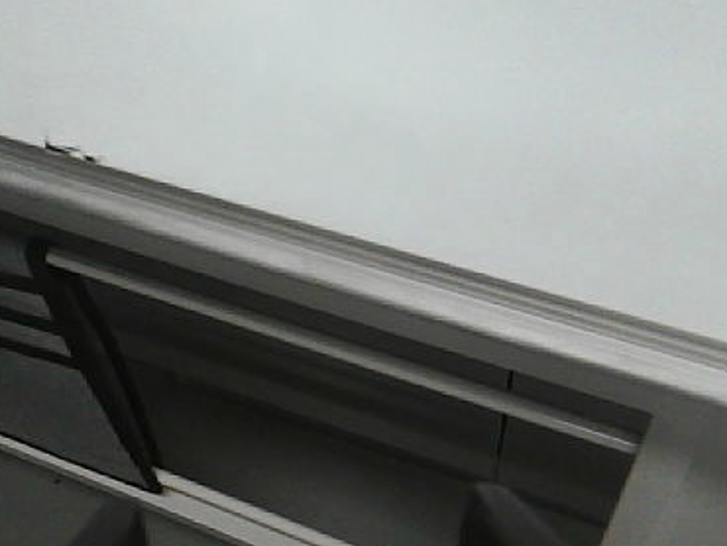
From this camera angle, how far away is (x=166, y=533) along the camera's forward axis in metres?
1.119

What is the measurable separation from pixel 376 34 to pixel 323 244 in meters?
0.071

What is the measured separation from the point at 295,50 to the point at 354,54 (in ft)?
0.064

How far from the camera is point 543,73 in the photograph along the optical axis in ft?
0.905

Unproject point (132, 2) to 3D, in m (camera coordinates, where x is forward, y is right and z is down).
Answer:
(0.316, -0.076, -0.088)

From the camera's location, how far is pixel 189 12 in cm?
31.0

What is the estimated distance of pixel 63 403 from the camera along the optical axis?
60.9cm

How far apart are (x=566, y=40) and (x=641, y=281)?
7.3cm

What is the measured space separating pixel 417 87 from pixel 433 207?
0.122 ft

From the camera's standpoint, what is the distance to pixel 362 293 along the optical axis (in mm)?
314

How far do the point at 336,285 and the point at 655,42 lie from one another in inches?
4.75

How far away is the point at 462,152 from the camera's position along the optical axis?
292mm

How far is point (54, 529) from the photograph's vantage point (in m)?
1.125

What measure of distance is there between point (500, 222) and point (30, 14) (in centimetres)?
17.7

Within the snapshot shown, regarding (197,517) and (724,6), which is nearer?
(724,6)

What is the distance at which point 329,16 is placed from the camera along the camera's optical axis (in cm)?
29.3

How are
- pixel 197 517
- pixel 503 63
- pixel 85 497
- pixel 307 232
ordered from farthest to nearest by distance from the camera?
pixel 85 497
pixel 197 517
pixel 307 232
pixel 503 63

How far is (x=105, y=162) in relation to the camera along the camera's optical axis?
341mm

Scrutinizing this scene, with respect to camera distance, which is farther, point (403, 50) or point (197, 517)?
point (197, 517)

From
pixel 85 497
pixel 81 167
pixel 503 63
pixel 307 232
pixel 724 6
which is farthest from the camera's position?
pixel 85 497

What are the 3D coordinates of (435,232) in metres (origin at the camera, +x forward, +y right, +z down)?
(0.305, 0.022, -0.013)

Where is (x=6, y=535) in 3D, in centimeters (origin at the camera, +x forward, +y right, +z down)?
(112.5, -42.6, 31.4)

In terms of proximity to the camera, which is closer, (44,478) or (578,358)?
(578,358)
